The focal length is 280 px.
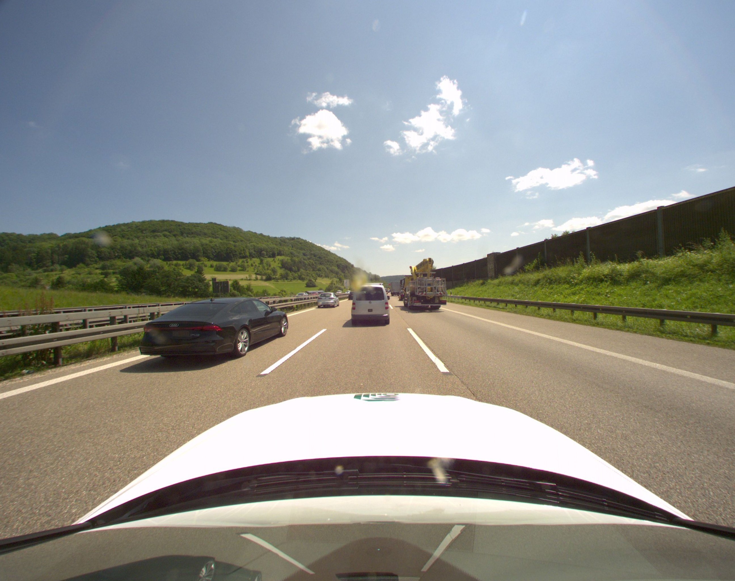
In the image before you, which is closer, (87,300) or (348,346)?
(348,346)

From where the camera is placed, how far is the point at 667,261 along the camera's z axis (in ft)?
44.4

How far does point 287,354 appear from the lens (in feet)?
21.8

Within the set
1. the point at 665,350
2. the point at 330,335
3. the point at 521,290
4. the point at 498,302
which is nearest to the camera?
the point at 665,350

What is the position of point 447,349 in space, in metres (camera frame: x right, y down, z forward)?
(1.84, 1.50, 6.82)

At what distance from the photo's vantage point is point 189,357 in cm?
523

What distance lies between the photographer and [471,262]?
4412cm

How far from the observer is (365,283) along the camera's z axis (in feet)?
41.9

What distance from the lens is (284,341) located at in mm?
8470

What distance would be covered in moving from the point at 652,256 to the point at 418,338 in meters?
14.0

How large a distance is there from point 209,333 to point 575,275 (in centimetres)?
2163

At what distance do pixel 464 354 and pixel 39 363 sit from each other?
31.3ft

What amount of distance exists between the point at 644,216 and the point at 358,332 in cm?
1861

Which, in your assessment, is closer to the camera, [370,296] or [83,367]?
[83,367]

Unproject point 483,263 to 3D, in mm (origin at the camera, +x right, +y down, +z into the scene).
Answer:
(15993, -3617, 39540)

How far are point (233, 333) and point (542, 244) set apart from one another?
1097 inches

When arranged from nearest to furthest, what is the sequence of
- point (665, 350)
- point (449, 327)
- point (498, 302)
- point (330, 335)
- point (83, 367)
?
1. point (83, 367)
2. point (665, 350)
3. point (330, 335)
4. point (449, 327)
5. point (498, 302)

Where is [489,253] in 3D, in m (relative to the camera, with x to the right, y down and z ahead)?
(15.67, -4.68, 36.75)

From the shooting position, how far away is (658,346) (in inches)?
268

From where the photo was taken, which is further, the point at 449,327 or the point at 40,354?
the point at 449,327

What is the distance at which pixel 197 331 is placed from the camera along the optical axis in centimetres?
534

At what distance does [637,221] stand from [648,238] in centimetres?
126

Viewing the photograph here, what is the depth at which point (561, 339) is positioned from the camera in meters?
7.89
